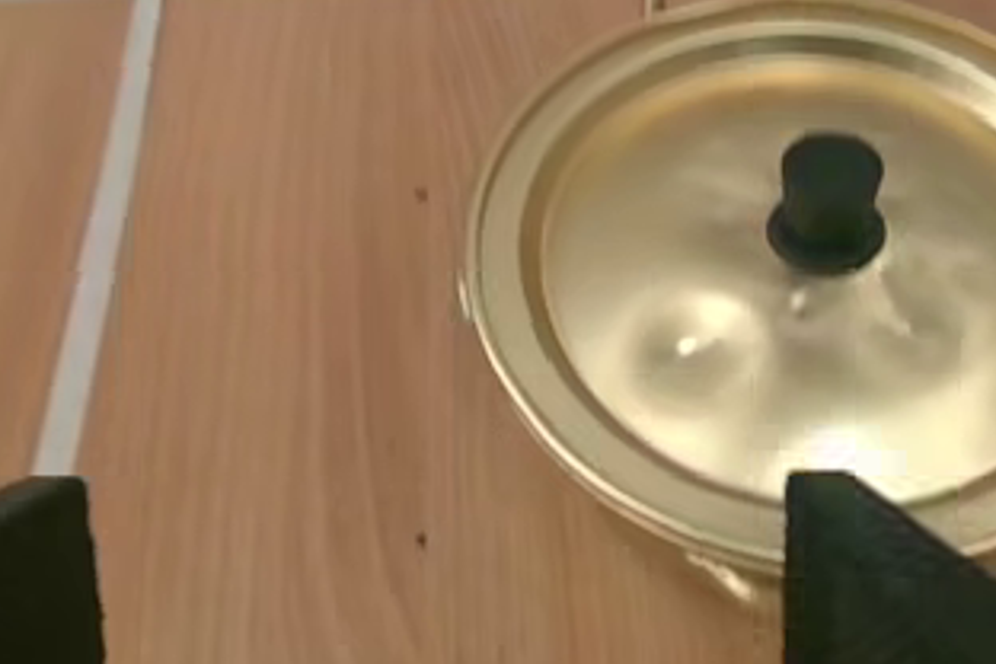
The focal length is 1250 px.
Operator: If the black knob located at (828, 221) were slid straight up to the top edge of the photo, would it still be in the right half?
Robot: yes
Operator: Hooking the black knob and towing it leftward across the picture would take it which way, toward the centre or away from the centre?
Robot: toward the centre
